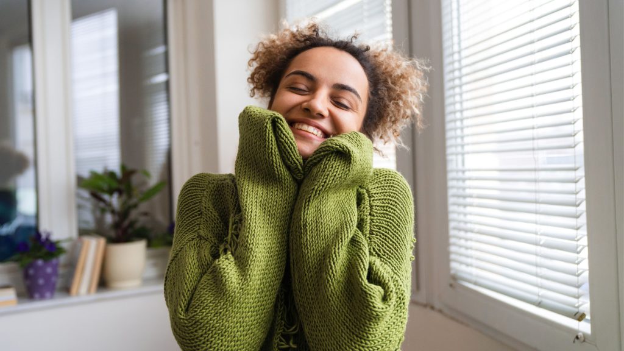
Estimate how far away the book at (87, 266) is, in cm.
200.4
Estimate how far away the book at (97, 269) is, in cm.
202.9
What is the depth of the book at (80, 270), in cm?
199.7
